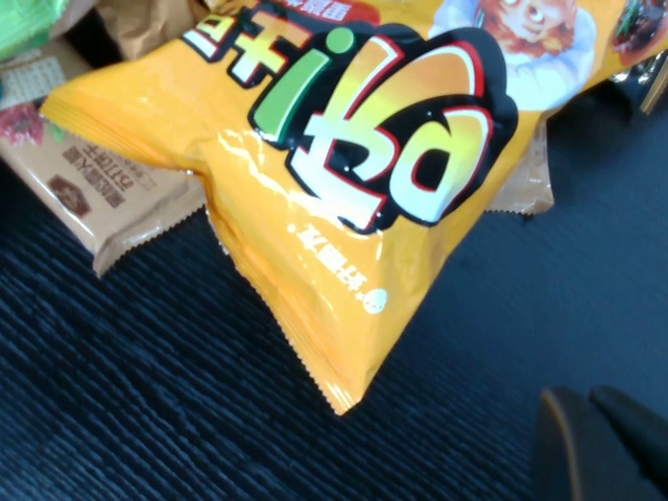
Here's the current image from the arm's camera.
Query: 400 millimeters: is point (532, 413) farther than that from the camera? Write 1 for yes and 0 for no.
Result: 0
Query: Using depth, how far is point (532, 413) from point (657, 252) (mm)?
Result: The distance is about 105 millimeters.
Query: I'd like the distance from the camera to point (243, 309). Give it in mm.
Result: 277 millimeters or so.
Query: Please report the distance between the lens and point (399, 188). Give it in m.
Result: 0.221 meters or so.
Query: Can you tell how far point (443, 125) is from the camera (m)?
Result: 0.217 meters or so.
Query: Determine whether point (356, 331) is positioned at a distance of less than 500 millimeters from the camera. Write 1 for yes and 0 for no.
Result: 1
